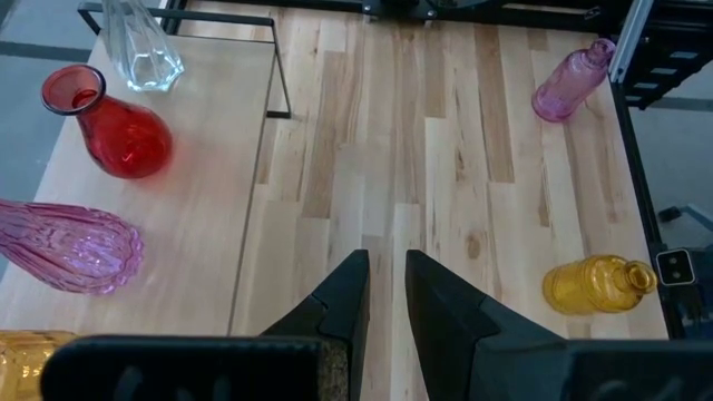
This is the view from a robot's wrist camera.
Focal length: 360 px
Which is horizontally closer to the image's left edge, the yellow vase at (603,283) or the pink vase at (72,244)?
The pink vase.
If this photo were flipped top-to-bottom, would the red vase at (125,131) be to the right or left of the yellow vase at (603,283)?
Left.
One statement says the pink vase at (72,244) is right of the image centre; another says it is left. Which should be rejected, the second or the first?
The first.
